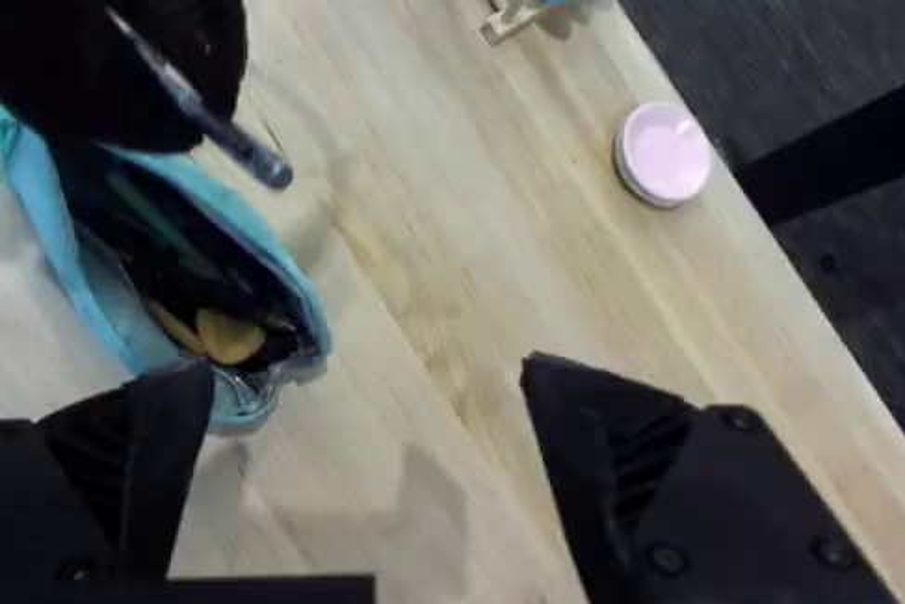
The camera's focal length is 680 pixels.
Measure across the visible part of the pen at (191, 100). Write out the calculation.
Real size ~ 6.2 cm
Opposite edges: (136, 51), (288, 185)
Size in the image = sqrt((288 - 136)**2 + (185 - 51)**2) = 203 px
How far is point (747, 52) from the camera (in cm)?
171.9
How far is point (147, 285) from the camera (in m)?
0.40
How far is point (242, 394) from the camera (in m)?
0.38
